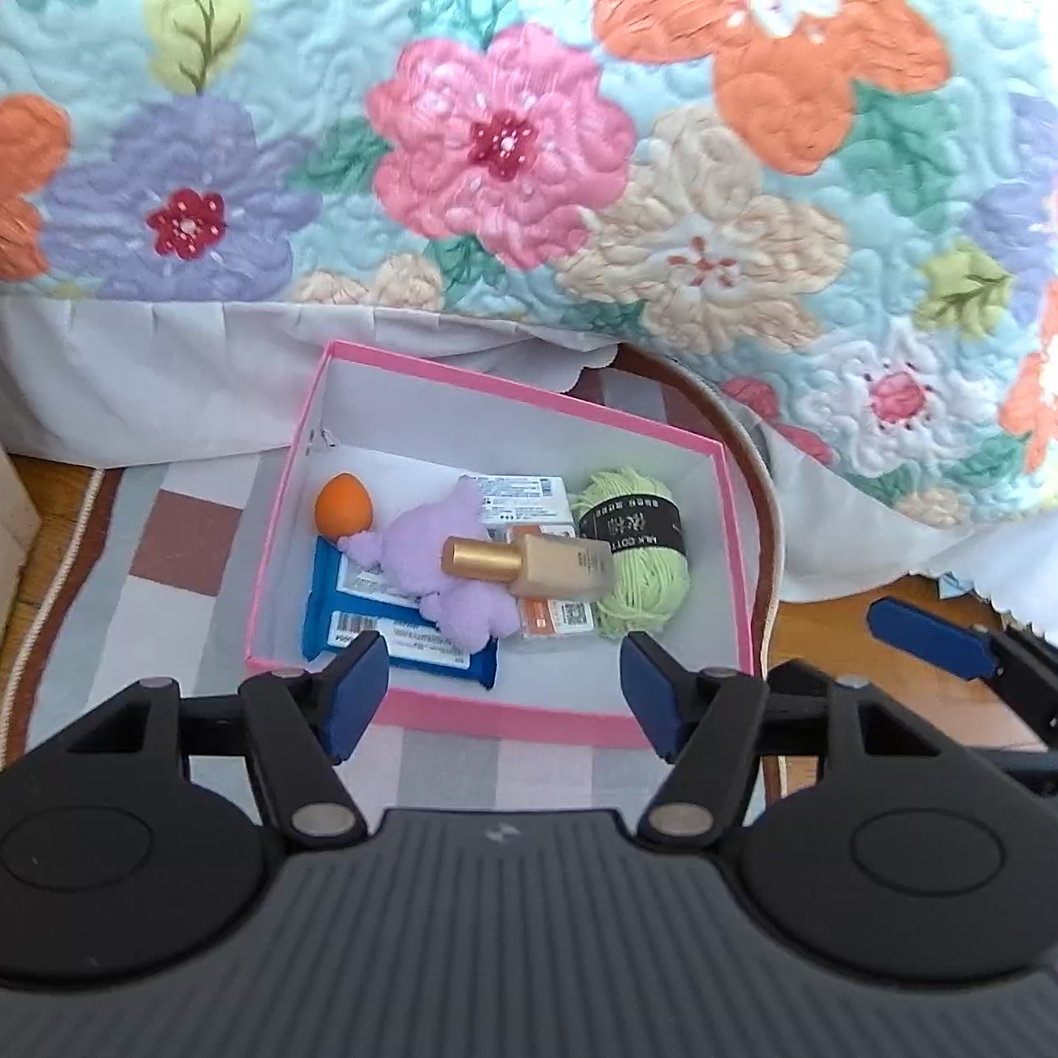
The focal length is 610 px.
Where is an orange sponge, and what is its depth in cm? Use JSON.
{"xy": [344, 505], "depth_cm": 38.3}
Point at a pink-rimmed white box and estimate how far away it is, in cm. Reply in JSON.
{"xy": [664, 430], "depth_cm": 40.8}
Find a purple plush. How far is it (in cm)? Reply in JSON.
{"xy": [428, 554], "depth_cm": 36.9}
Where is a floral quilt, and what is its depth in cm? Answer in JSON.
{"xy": [574, 163], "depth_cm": 28.8}
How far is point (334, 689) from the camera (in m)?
0.103
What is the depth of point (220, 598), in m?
0.361
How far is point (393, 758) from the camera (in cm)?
34.7
